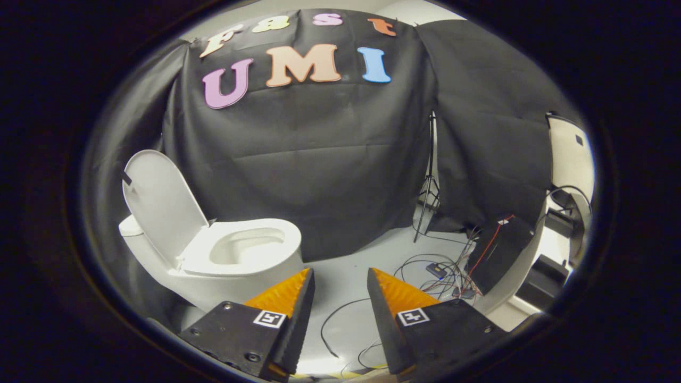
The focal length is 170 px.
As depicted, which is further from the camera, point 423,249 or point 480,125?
point 423,249

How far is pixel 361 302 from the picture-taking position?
2.124 ft

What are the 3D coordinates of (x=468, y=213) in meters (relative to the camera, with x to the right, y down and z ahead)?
(0.846, 0.140, 0.949)

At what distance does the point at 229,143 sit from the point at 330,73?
622 mm

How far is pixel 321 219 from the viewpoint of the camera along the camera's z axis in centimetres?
86.7

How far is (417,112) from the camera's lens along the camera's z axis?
2.650 feet

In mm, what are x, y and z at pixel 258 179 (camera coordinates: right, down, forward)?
(-401, -84, 716)

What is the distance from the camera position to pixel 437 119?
0.88 m

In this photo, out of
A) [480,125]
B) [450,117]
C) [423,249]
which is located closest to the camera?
[480,125]

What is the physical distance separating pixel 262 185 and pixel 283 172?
12.5cm

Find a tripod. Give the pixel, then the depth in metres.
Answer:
(429, 185), 1.090 metres

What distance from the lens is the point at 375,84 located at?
27.73 inches

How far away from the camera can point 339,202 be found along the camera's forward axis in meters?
0.86

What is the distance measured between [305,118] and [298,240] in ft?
1.94

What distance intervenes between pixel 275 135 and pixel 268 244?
56.6 cm

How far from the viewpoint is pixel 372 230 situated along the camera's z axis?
100.3 cm

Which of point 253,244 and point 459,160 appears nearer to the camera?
point 253,244

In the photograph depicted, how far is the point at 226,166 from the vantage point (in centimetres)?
65.4
